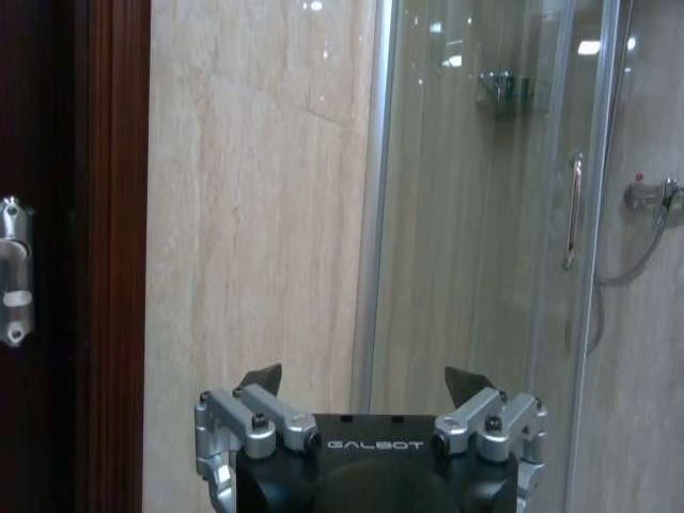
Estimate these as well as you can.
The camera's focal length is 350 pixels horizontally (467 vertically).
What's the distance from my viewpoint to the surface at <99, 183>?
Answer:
About 40.3 cm
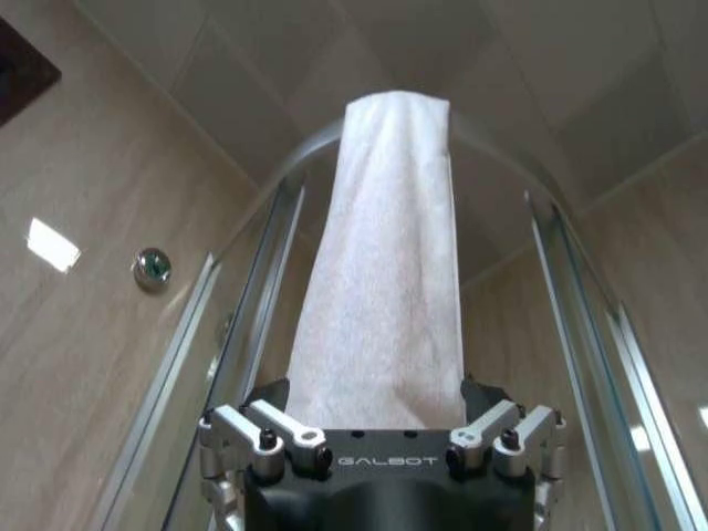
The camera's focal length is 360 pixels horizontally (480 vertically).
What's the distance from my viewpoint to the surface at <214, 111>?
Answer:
About 121.7 cm
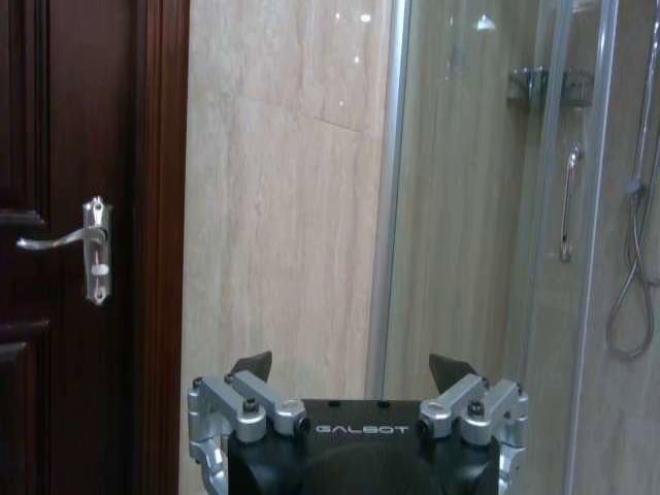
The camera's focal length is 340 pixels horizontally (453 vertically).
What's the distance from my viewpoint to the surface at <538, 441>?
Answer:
About 59.6 cm
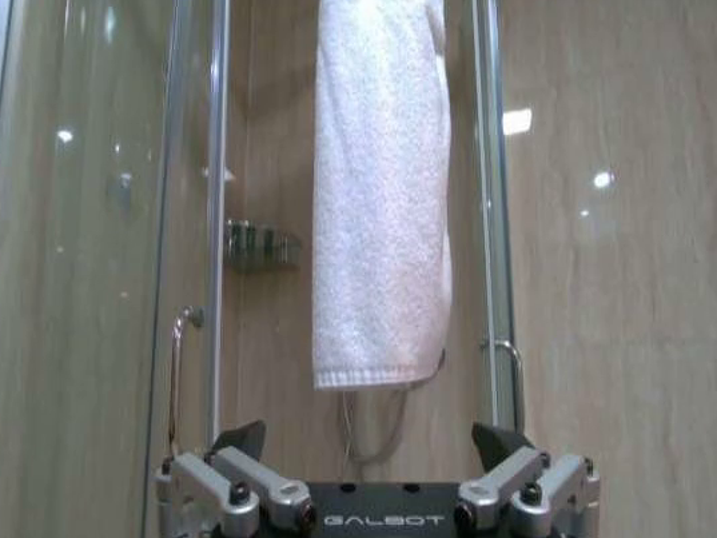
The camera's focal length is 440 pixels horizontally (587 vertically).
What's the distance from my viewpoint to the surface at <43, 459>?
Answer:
About 55.7 cm
